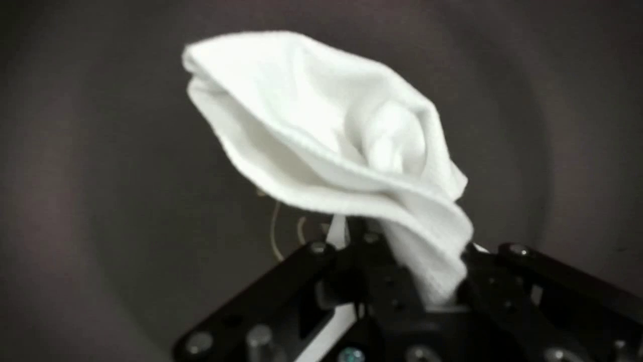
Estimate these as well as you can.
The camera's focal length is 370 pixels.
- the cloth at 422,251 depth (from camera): 11.4 centimeters
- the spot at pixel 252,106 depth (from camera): 11.3 centimeters
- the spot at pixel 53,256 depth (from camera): 18.0 centimeters
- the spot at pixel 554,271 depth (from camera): 11.1 centimeters
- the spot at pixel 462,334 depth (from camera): 8.8 centimeters
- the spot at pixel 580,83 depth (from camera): 18.0 centimeters
